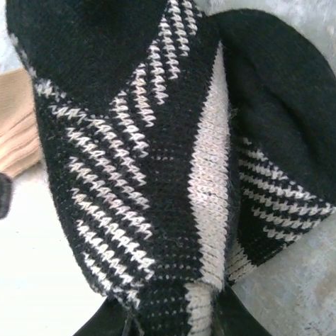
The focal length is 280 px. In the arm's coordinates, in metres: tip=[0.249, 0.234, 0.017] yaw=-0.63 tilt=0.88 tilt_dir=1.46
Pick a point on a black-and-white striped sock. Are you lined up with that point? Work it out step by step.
Black-and-white striped sock: pixel (170, 163)
Where the gripper would land if lowered straight down: (171, 272)
Error right in the picture ≈ 0.019 m
Error up in the picture ≈ 0.027 m
Picture right, in the arm's axes = (cos(yaw), sin(yaw)) = (cos(-0.63), sin(-0.63)) = (0.808, -0.589)
Picture up, in the arm's axes = (-sin(yaw), cos(yaw)) = (0.589, 0.808)
Move = error right × picture right + error up × picture up = 0.019 × (0.808, -0.589) + 0.027 × (0.589, 0.808) = (0.031, 0.011) m
Goal = tip + move = (0.249, 0.234) + (0.031, 0.011) = (0.280, 0.245) m
Length of the move = √(0.031² + 0.011²) = 0.033 m
Lined up (within 0.02 m)? 0.033 ≥ 0.02, so no
